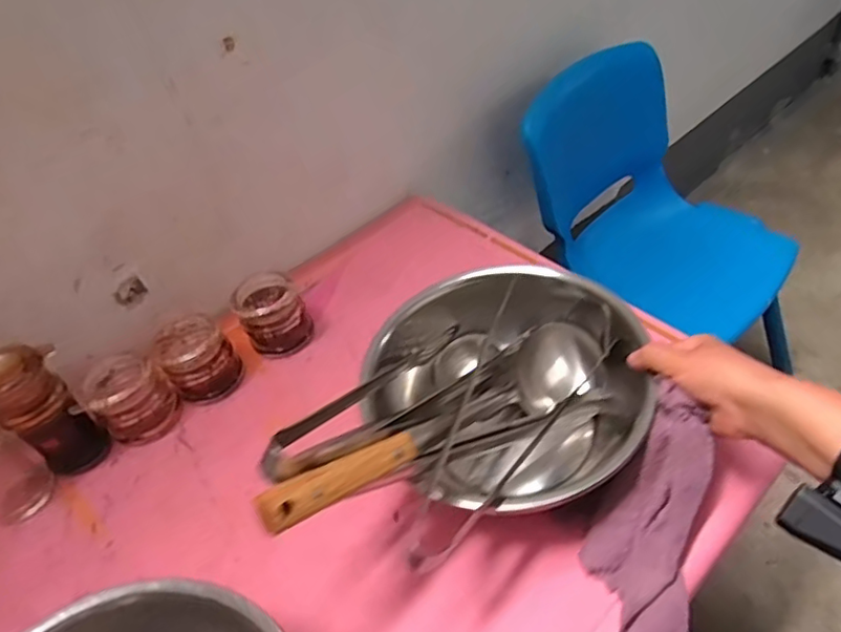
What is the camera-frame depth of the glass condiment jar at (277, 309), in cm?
69.9
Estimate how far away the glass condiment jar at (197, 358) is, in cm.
65.9
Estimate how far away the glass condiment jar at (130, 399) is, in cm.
63.1
